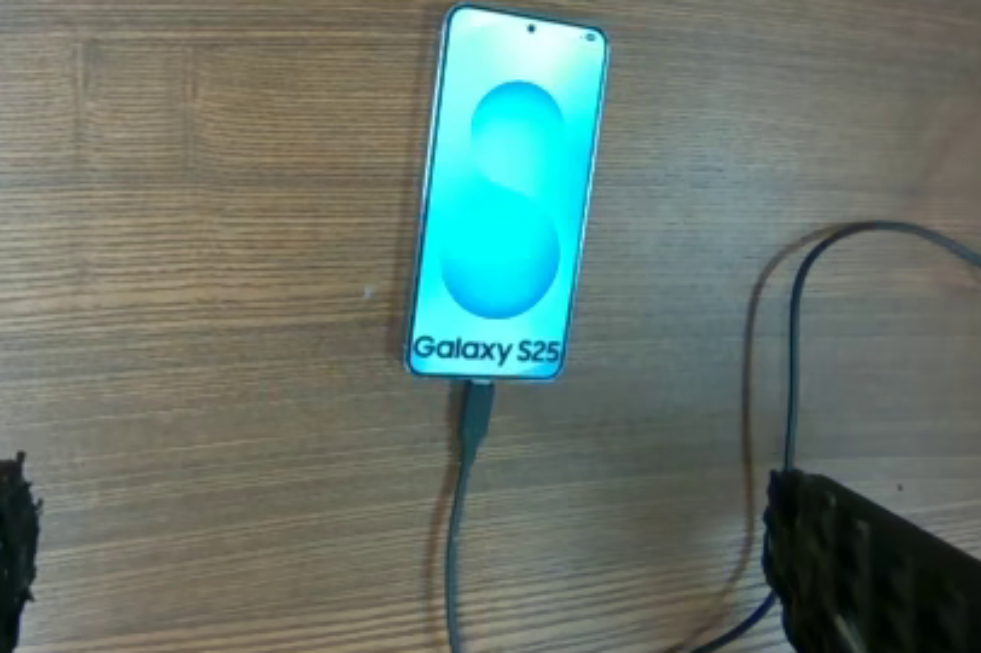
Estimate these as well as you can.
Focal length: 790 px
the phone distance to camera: 30.7cm
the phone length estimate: 14.5cm
